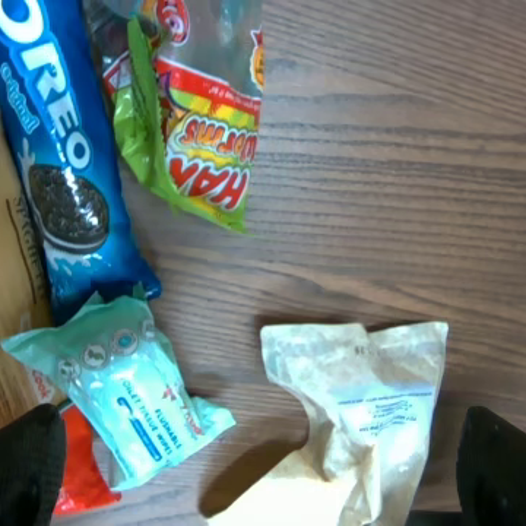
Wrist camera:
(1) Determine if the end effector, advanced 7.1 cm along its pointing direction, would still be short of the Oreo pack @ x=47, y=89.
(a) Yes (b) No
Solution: a
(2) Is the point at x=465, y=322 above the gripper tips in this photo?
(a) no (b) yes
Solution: b
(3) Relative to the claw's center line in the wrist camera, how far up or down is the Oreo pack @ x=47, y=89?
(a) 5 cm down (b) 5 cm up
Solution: b
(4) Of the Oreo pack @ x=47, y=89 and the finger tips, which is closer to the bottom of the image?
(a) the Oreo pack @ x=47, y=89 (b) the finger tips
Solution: b
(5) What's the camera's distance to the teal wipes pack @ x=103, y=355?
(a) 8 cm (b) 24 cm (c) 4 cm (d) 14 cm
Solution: b
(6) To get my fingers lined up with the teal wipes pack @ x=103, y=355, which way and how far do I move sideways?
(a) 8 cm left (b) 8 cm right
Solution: a
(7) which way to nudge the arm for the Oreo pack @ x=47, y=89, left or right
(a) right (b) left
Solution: b
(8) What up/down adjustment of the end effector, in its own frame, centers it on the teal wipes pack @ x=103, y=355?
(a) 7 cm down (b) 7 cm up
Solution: a
